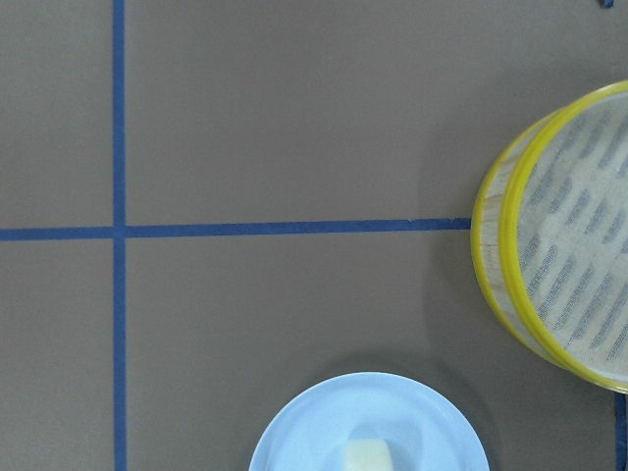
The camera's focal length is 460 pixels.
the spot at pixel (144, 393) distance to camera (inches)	15
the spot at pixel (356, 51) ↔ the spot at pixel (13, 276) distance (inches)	14
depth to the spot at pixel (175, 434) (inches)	15
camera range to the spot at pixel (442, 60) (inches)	16
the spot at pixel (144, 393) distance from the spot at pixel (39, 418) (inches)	4
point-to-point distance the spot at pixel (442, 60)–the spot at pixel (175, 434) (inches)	16
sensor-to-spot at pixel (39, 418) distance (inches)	15
